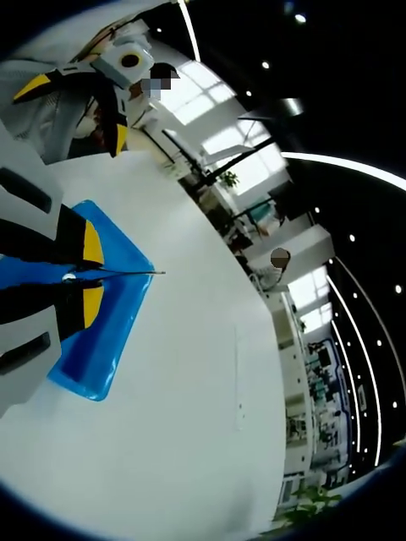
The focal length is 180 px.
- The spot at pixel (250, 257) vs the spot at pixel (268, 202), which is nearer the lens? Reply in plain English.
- Between the spot at pixel (250, 257) and the spot at pixel (268, 202), the one that comes first in depth is the spot at pixel (268, 202).
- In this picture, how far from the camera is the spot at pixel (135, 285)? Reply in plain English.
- The spot at pixel (135, 285) lies at roughly 20.6 cm from the camera.
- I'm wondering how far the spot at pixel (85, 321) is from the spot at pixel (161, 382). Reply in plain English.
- Straight-line distance, the spot at pixel (161, 382) to the spot at pixel (85, 321): 17.8 cm.
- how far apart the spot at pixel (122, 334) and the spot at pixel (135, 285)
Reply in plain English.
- The straight-line distance between the spot at pixel (122, 334) and the spot at pixel (135, 285) is 7.5 cm.
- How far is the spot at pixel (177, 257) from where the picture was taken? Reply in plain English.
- The spot at pixel (177, 257) is at a depth of 39.2 cm.
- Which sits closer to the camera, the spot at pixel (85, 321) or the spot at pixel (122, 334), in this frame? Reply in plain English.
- The spot at pixel (85, 321) and the spot at pixel (122, 334) differ in depth, and the closer of them is the spot at pixel (85, 321).
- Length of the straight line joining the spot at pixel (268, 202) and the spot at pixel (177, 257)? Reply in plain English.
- Going straight from the spot at pixel (268, 202) to the spot at pixel (177, 257) covers 170.9 cm.
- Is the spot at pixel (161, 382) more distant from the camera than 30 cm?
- no
